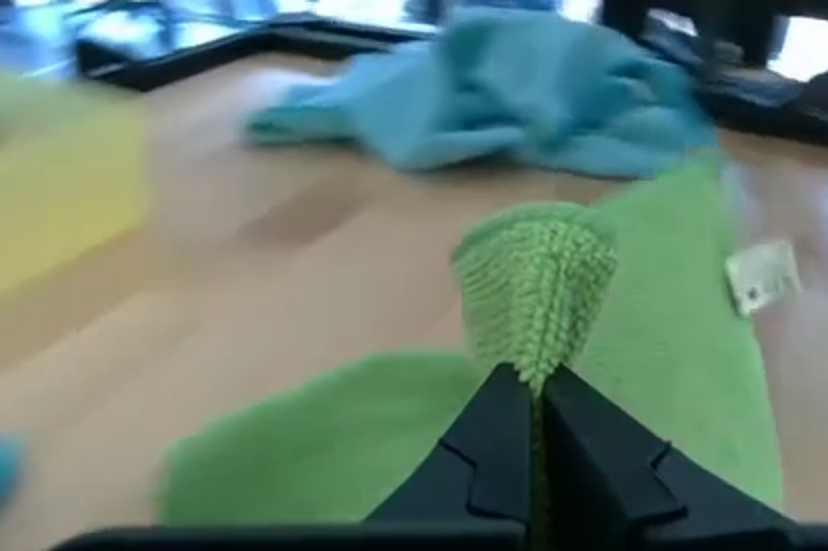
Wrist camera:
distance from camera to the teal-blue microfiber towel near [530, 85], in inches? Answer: approximately 17 inches
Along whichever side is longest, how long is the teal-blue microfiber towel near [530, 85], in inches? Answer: approximately 11 inches
